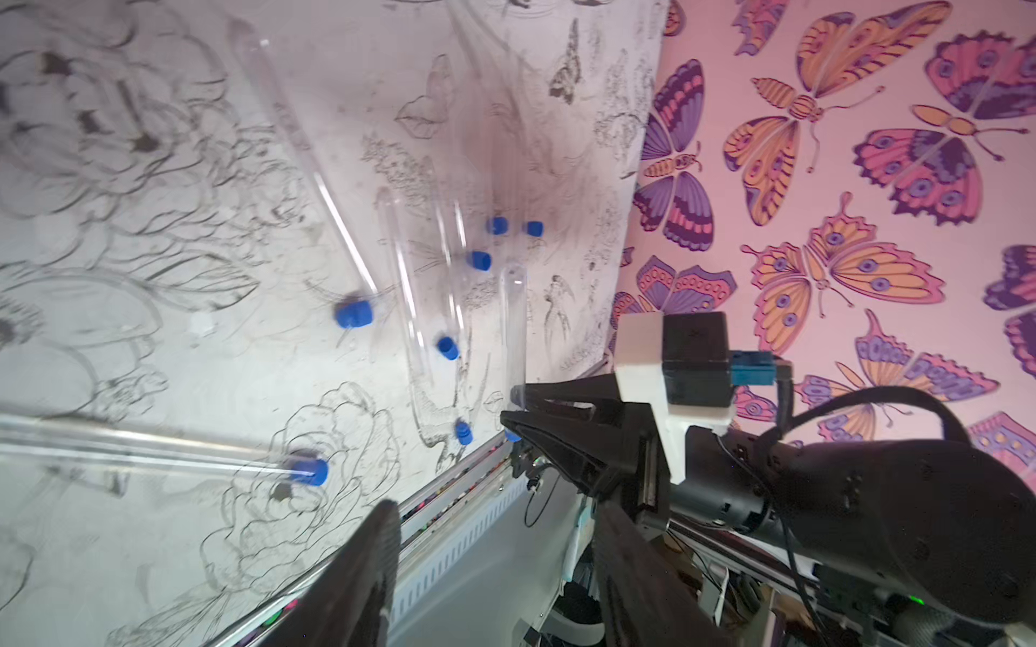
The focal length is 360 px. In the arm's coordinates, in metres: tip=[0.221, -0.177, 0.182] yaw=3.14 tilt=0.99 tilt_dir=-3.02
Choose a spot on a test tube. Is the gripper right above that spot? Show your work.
Test tube: pixel (250, 46)
Where the gripper would land: (217, 353)
Error right in the picture ≈ 0.044 m
Error up in the picture ≈ 0.132 m
Picture right, in the arm's axes = (cos(yaw), sin(yaw)) = (cos(3.14), sin(3.14)) = (-1.000, 0.002)
Picture up, in the arm's axes = (-sin(yaw), cos(yaw)) = (-0.002, -1.000)
Move = error right × picture right + error up × picture up = 0.044 × (-1.000, 0.002) + 0.132 × (-0.002, -1.000) = (-0.044, -0.132) m
New position = tip + move = (0.221, -0.177) + (-0.044, -0.132) = (0.177, -0.309) m
Length of the move = √((-0.044)² + (-0.132)²) = 0.139 m
Lined up (within 0.02 m)? 0.139 ≥ 0.02, so no
